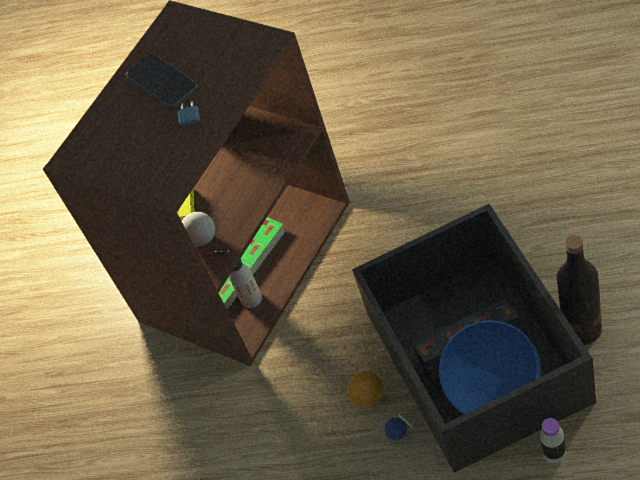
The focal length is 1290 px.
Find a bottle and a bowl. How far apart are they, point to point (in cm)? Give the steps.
Bottle: at (580, 292), depth ≈ 234.9 cm
Bowl: at (486, 364), depth ≈ 245.4 cm
Offset in the image plane ≈ 21.2 cm
Depth offset = 245.4 - 234.9 = 10.5 cm
Distance = sqrt(offset in the image plane^2 + depth offset^2) = sqrt(21.2^2 + 10.5^2) = 23.7 cm
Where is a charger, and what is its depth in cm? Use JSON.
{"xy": [188, 115], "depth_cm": 230.9}
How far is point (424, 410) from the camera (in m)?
2.40
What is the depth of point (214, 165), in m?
2.60
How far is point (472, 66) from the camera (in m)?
2.97
